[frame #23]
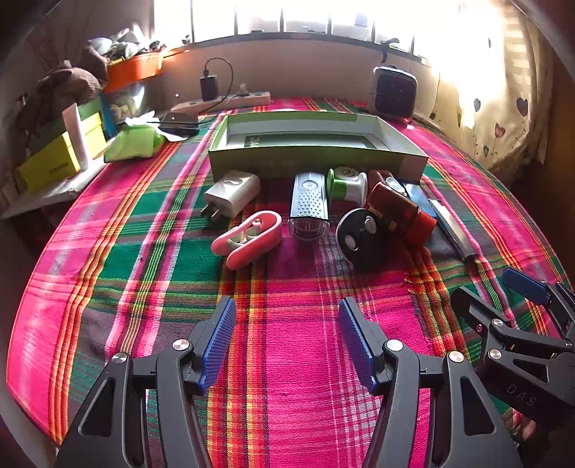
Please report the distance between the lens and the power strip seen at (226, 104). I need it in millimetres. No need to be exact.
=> approx. 445 mm
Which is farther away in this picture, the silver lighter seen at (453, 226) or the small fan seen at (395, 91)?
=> the small fan
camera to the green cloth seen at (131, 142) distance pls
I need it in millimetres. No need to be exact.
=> approx. 244 mm
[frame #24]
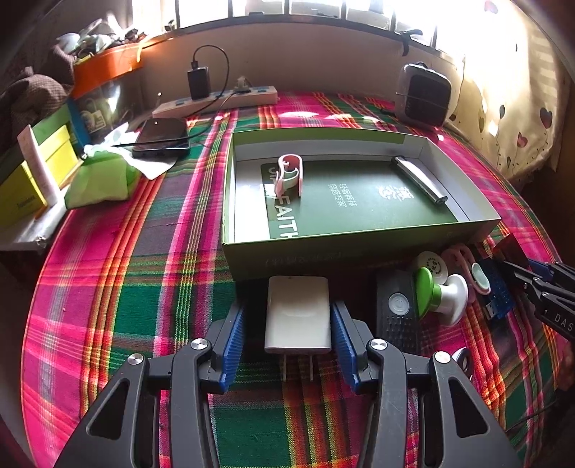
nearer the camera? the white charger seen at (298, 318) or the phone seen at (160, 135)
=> the white charger
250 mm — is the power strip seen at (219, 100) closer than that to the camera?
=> no
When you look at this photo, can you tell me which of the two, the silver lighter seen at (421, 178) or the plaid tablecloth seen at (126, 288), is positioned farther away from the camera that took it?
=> the silver lighter
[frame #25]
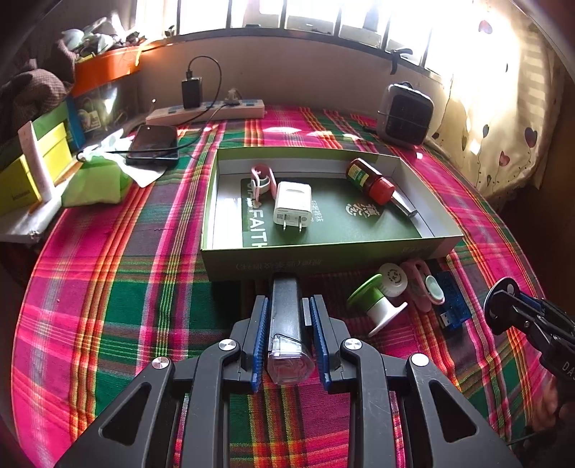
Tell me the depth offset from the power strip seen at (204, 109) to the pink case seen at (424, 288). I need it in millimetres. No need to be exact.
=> approx. -213 mm
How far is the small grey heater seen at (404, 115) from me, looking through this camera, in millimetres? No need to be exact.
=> approx. 346 mm
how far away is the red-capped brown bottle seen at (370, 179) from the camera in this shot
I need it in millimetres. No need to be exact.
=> approx. 225 mm
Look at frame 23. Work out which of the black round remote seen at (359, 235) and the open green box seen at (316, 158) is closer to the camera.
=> the black round remote
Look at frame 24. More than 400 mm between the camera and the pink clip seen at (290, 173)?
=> no
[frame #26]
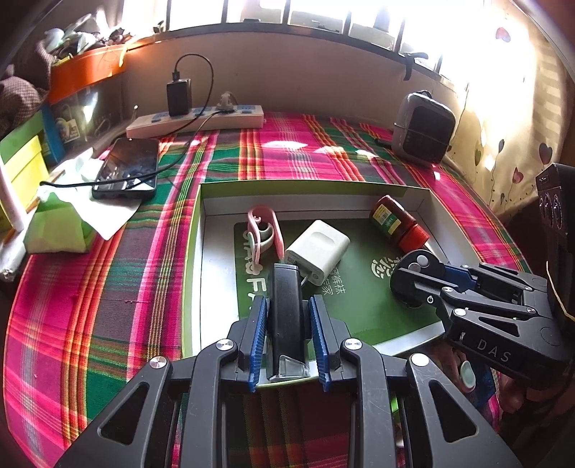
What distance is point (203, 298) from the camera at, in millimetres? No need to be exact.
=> approx. 137 mm
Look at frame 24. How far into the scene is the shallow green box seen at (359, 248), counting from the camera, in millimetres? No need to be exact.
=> approx. 124 mm
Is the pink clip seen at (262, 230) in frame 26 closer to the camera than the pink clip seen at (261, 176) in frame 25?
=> yes
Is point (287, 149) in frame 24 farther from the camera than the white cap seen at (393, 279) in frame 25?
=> yes
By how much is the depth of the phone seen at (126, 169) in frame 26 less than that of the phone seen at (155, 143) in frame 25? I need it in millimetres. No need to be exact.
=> 62 mm
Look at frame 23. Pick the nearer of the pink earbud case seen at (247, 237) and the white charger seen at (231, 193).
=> the pink earbud case
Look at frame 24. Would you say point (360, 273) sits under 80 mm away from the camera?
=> no
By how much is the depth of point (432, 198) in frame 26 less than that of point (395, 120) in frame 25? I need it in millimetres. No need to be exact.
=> 151 mm
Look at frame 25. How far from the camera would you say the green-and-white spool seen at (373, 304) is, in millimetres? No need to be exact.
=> approx. 133 mm
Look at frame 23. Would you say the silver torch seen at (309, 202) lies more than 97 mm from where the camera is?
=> yes
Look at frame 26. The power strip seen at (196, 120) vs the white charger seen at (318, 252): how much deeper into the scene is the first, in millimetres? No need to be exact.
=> approx. 158 mm
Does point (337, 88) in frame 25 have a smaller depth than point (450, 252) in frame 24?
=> no
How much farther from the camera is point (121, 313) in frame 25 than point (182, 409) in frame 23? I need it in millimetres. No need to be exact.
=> 85 mm
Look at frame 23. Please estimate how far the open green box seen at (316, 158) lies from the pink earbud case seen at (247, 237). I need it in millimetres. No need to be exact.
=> approx. 111 mm
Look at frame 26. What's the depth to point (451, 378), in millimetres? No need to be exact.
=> approx. 100 mm
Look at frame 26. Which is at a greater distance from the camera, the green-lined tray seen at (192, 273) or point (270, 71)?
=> point (270, 71)
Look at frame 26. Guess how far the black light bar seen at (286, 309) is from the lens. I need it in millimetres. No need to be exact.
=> approx. 112 mm
